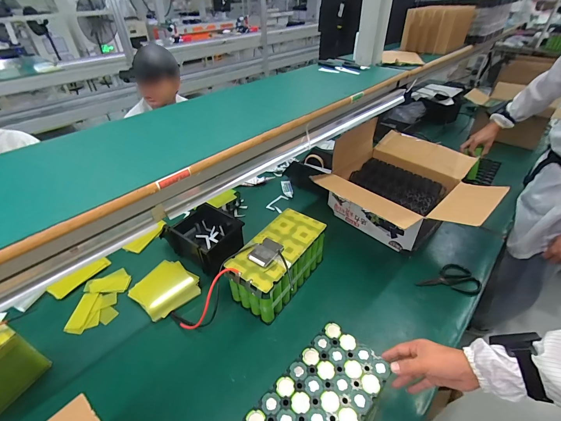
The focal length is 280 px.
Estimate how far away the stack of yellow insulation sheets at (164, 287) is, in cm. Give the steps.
Edges: (149, 317), (197, 276)
True span ≈ 17.8 cm
Span in the image = √((197 − 149)² + (317 − 276)²) = 63 px
Distance = focal length × true span ÷ span in the image = 280 × 17.8 ÷ 63 = 79.1 cm
